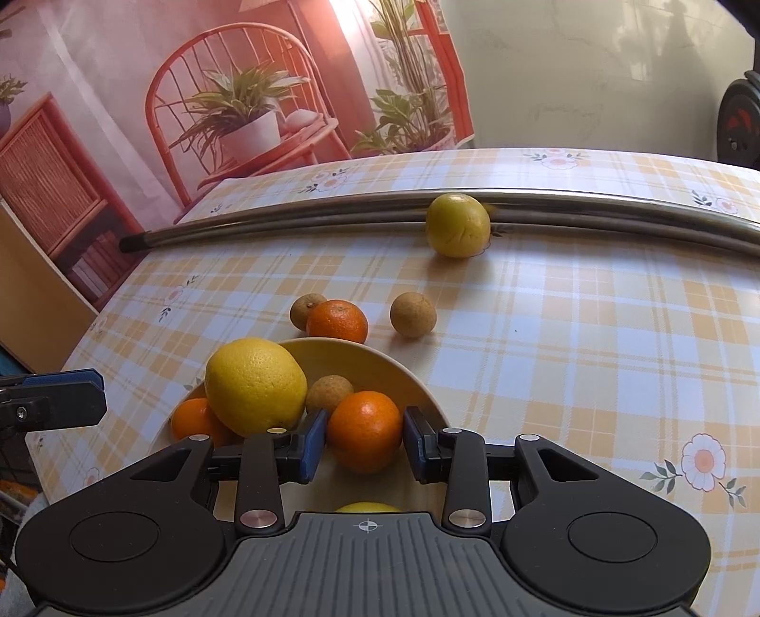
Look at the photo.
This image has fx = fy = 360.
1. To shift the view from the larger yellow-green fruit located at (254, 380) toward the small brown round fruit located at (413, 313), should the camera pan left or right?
Right
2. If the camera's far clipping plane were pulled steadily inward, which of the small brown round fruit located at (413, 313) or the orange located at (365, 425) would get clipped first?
The small brown round fruit
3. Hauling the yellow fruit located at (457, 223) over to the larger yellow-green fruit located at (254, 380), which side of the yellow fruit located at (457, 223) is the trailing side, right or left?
Right
